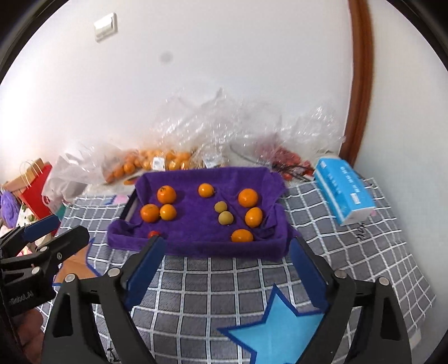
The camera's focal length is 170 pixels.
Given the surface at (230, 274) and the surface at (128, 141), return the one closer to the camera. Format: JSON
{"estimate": "surface at (230, 274)"}
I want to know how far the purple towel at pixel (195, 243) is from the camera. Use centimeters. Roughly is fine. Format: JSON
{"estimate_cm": 26}
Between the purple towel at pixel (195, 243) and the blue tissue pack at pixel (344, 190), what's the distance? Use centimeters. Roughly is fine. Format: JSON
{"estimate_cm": 29}
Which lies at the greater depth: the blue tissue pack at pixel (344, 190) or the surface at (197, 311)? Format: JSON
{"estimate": "blue tissue pack at pixel (344, 190)"}
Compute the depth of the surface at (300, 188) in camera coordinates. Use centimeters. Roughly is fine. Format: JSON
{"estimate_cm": 38}
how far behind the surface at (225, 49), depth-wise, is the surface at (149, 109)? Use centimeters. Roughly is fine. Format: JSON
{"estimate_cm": 11}
